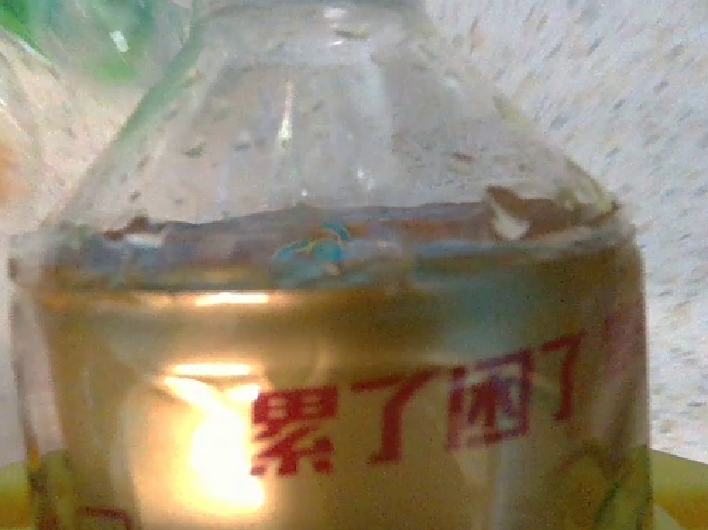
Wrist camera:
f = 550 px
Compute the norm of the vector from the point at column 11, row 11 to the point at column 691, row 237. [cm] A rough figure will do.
19 cm

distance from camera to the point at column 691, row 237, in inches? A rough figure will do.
7 in

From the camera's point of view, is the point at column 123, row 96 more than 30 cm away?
no

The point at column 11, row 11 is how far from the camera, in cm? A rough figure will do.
12 cm

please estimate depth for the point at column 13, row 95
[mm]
164 mm

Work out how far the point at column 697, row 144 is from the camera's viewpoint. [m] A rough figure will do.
0.17 m

